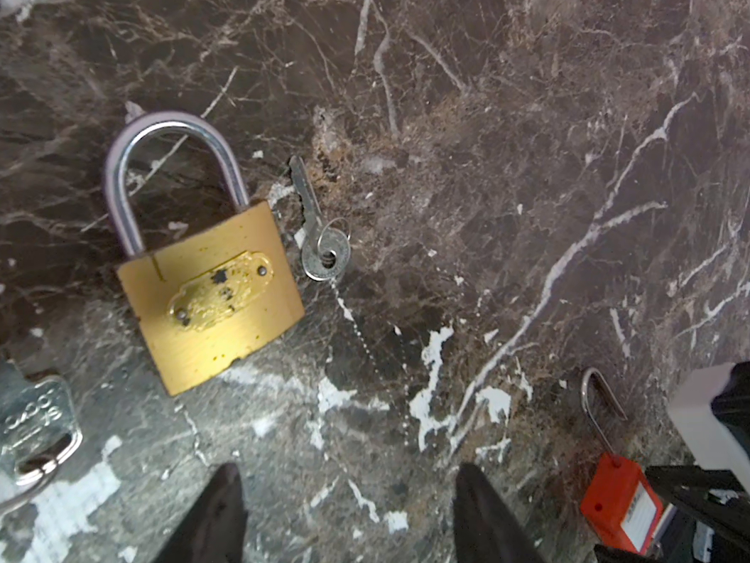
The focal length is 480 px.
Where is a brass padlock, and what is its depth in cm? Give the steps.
Pixel: (214, 299)
Opposite edges: (142, 116), (241, 357)
Apparent size = √((241 − 142)² + (357 − 116)²) = 261 px
Physical size ≈ 7.1 cm
Distance = focal length × physical size ÷ apparent size = 480 × 7.1 ÷ 261 = 13.1 cm
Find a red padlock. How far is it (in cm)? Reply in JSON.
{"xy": [621, 507], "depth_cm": 27.1}
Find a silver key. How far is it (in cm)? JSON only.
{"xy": [323, 240], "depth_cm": 17.5}
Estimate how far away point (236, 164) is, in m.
0.147
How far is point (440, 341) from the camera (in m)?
0.214
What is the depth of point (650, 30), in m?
0.305
